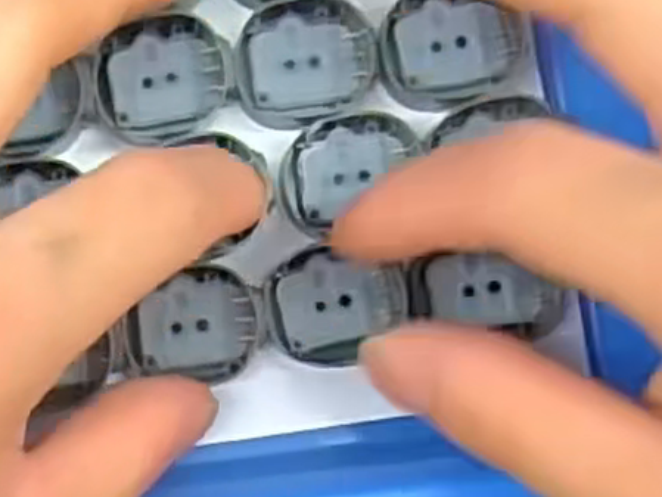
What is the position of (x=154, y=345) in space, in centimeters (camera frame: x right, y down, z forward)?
(-3.6, 2.0, 21.0)

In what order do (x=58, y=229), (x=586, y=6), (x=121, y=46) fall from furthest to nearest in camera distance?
(x=121, y=46)
(x=586, y=6)
(x=58, y=229)

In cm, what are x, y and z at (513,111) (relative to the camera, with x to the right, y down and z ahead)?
(3.6, -2.8, 22.9)

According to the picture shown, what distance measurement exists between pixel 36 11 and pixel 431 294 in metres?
0.105

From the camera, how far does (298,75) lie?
222 mm

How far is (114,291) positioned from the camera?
15.0 cm

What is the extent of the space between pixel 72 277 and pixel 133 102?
0.079 m

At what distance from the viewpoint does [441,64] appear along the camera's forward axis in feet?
0.746

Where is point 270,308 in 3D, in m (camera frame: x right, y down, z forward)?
(-0.013, 0.012, 0.216)

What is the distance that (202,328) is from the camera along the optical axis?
0.214 metres

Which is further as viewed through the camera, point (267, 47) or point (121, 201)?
point (267, 47)

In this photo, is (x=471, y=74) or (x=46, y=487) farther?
(x=471, y=74)

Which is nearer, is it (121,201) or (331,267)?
(121,201)

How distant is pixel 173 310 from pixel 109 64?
5.3 cm

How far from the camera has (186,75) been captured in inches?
8.57

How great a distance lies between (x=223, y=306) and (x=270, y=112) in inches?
1.63

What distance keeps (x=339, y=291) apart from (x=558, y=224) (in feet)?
0.232

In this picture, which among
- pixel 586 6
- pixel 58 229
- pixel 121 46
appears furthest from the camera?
pixel 121 46

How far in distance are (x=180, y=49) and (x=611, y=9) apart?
8.7cm

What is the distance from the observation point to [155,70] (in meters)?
0.216

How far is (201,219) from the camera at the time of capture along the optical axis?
16.3 centimetres

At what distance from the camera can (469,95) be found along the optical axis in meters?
0.229

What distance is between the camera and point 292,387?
0.223m
